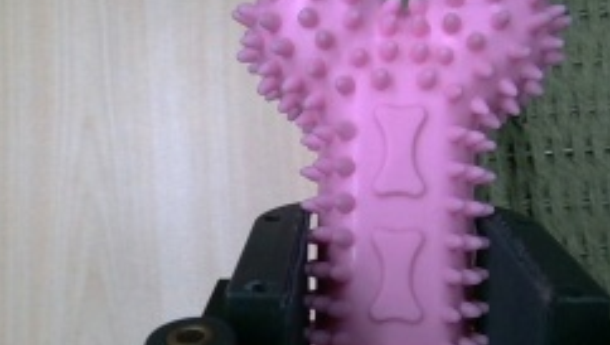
### What is the distance between the camera and the spot at (386, 21)?
1) 3.1 inches 2) 4.9 inches
1)

### Quick one: depth of the spot at (558, 147)?
1) 10.6 inches 2) 7.1 inches
1)

### Give the depth of the spot at (339, 101) relative to the camera.
1) 1.8 inches 2) 5.5 inches 3) 3.1 inches
3)

